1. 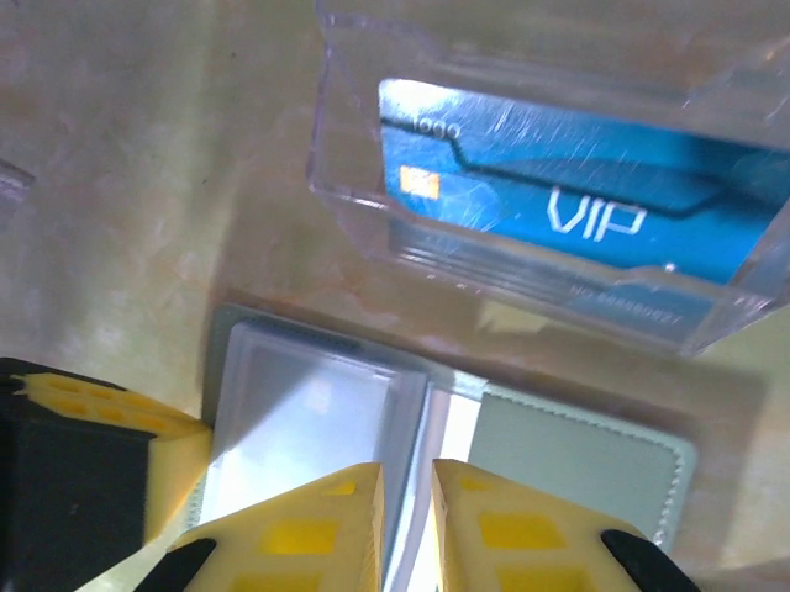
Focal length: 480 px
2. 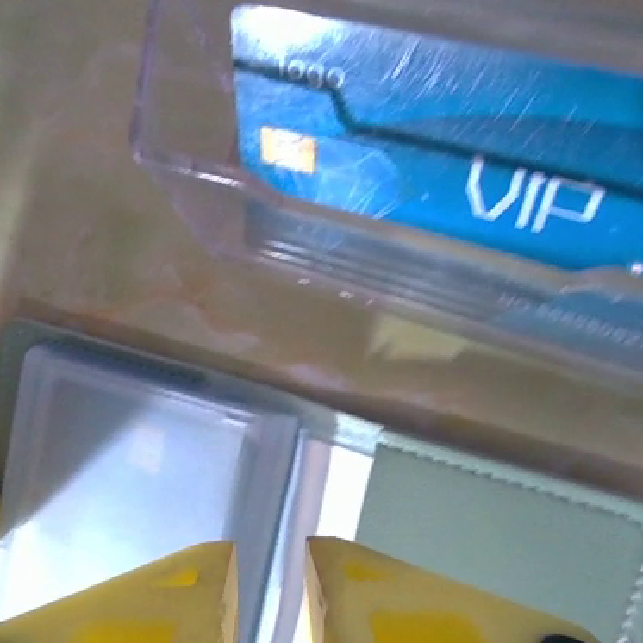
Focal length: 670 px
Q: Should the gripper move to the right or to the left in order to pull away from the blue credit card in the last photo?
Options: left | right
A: left
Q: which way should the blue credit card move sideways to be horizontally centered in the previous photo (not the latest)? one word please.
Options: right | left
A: left
